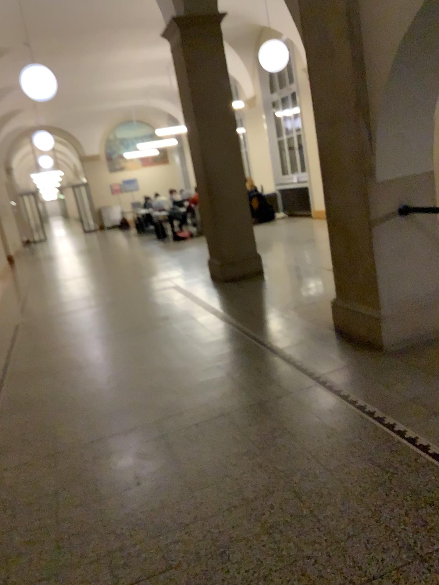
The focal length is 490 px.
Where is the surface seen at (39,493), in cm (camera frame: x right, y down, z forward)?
(-90, 104, 245)

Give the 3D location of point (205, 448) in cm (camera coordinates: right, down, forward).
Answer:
(-7, 86, 259)

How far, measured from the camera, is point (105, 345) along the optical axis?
15.2ft

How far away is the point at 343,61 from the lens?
3.13 m

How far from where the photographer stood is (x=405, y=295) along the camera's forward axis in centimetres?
339

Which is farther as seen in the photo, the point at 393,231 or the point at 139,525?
the point at 393,231

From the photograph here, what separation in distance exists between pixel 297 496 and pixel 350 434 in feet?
1.70

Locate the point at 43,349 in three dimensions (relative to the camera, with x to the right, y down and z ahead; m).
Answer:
(-1.72, 0.62, 4.81)

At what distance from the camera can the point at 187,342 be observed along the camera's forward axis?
4.33 meters

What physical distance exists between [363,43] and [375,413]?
218 cm

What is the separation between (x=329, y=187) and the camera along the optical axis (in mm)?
3562

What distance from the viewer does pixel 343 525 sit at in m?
1.87

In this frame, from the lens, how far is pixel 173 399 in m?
3.26

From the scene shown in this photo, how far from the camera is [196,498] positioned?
86.3 inches

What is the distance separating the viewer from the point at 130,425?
3000mm

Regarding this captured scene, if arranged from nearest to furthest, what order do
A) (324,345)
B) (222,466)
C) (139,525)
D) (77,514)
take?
(139,525), (77,514), (222,466), (324,345)

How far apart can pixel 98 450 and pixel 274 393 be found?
43.6 inches

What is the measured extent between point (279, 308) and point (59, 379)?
2118 mm

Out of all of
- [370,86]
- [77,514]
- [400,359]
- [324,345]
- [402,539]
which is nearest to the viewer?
[402,539]

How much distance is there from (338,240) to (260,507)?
80.4 inches

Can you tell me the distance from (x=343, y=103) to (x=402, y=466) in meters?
2.27

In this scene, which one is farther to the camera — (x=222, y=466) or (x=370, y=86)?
(x=370, y=86)
